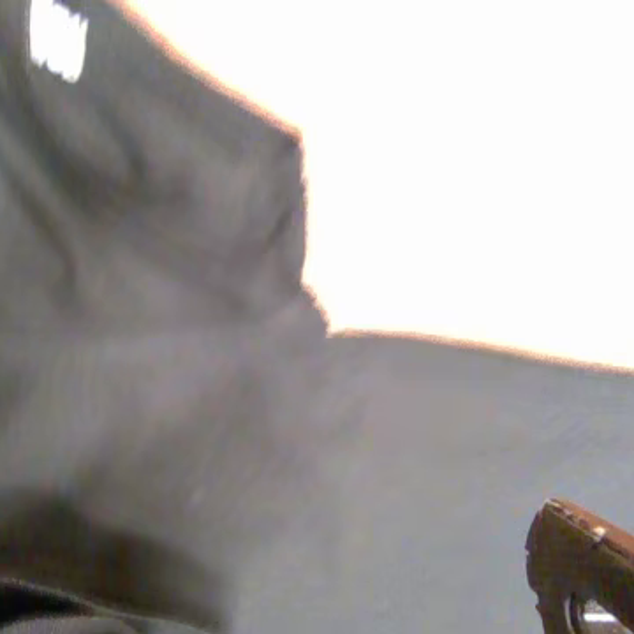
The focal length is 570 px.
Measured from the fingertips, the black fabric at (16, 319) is 5 inches away.
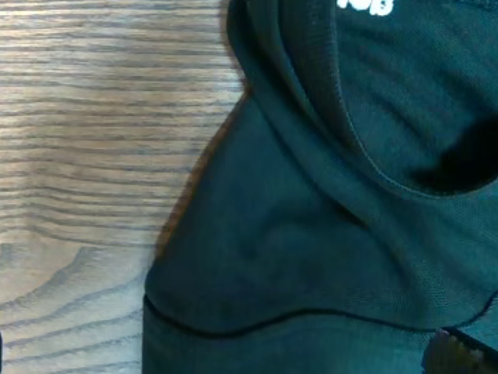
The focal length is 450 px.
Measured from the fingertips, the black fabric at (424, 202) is 3 inches away.
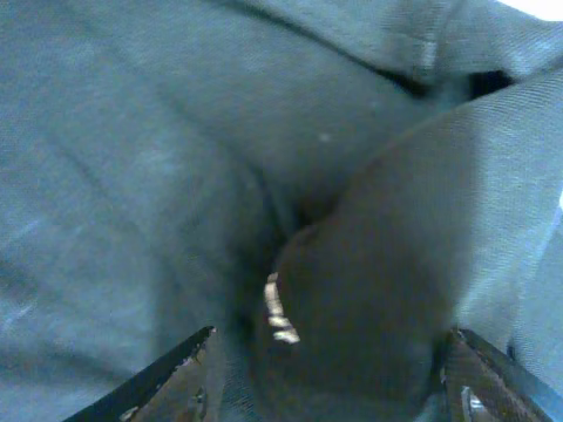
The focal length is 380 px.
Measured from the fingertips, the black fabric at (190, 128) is 4 inches away.
